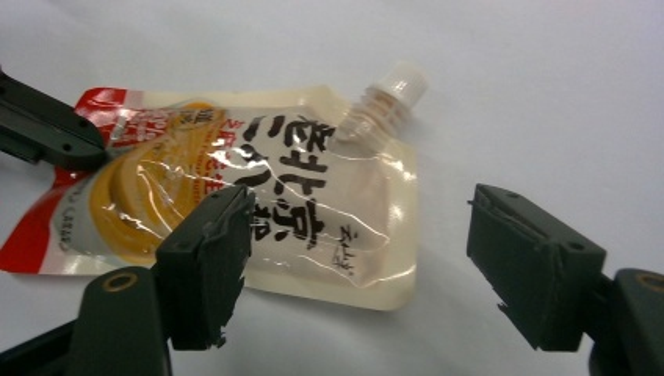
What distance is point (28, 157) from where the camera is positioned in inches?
5.14

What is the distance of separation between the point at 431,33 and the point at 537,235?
0.143m

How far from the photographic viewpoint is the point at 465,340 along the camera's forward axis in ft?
0.396

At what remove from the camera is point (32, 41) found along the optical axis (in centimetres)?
19.6

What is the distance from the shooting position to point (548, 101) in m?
0.159

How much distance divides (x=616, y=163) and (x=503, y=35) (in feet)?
0.272

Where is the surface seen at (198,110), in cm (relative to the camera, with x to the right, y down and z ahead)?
(-5.9, -3.4, 15.0)

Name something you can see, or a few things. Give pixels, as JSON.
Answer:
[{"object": "spout", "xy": [389, 90]}]

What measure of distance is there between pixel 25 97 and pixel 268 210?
10.2cm

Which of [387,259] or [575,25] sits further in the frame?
[575,25]

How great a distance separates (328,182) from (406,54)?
9.3cm

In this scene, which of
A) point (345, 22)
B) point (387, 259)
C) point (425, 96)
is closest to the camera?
point (387, 259)

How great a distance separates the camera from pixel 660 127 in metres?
0.150

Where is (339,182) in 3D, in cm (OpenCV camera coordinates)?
(0.3, -0.2, 12.6)

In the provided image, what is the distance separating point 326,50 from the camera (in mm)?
180

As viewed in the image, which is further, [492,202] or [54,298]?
[54,298]

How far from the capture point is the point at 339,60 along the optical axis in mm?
176

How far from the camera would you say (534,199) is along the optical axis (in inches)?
5.48
